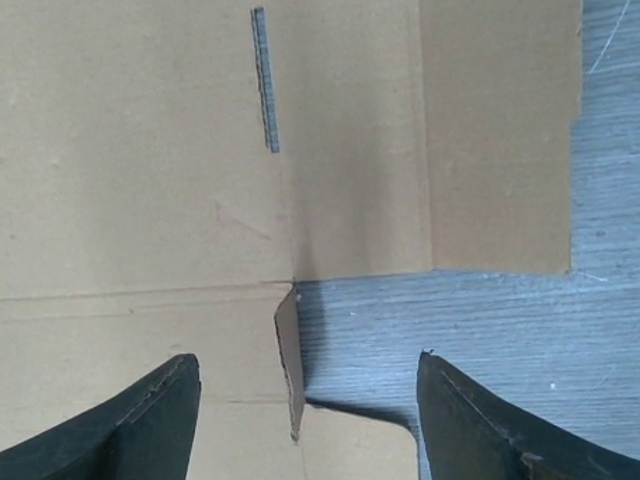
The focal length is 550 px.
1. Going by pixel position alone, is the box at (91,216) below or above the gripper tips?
above
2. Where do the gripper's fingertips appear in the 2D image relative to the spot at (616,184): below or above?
below
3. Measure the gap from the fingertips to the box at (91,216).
approx. 17.2 centimeters
